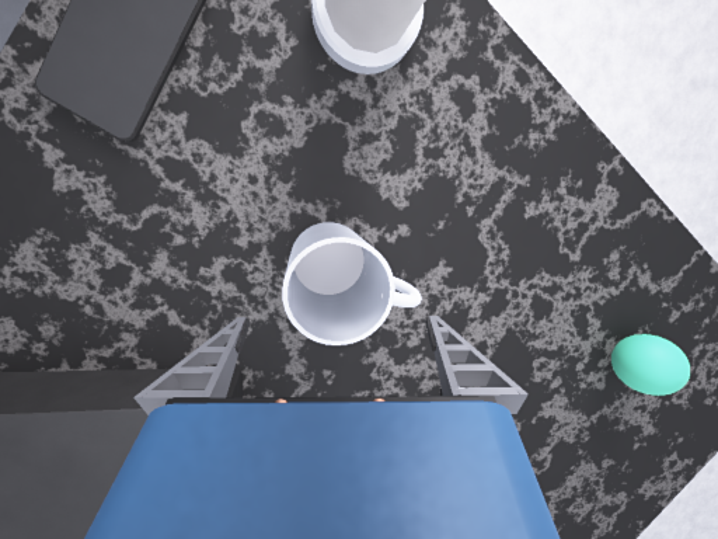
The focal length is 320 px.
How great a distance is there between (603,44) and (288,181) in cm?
145.9

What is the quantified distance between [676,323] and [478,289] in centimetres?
28.0

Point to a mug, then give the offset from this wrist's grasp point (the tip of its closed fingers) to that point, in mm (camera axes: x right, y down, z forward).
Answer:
(340, 285), offset (-8, -9, 158)

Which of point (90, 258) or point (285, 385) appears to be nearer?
point (90, 258)

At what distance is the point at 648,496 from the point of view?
0.471 meters

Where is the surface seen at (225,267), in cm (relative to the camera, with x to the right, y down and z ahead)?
(-12.5, -0.2, 29.8)

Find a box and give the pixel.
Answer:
[68, 445]

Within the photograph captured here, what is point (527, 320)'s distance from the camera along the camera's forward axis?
365mm

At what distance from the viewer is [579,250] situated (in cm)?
35.5

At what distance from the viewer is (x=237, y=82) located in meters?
0.265

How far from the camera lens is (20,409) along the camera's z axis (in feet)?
0.800

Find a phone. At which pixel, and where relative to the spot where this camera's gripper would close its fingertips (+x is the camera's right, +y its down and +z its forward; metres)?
(115,59), offset (-0.174, -0.183, 0.084)

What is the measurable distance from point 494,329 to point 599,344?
14.6cm

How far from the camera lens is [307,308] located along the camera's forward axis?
25.7cm

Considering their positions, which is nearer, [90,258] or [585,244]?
[90,258]

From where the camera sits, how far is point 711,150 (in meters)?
1.311

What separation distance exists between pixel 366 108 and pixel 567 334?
340mm

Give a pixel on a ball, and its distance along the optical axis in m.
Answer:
[651,364], 0.340 m

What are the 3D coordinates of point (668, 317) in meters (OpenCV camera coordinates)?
(0.386, 0.060, 0.398)

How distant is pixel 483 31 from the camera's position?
286mm
